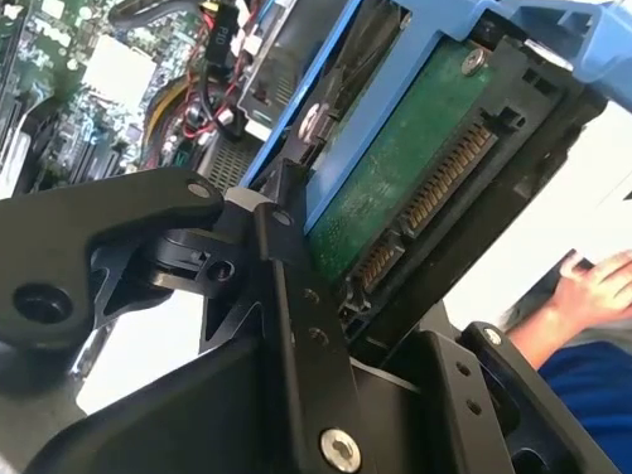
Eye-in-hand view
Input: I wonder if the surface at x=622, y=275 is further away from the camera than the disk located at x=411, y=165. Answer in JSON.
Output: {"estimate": true}
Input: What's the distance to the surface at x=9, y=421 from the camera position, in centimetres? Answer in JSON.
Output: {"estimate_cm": 6.3}
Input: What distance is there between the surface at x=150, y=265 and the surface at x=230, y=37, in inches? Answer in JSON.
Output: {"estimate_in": 10.5}
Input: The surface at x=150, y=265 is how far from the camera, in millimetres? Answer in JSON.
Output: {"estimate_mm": 102}
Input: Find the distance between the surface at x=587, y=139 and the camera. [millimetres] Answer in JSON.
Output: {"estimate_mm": 440}
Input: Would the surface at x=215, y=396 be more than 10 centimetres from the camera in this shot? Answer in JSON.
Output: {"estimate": false}
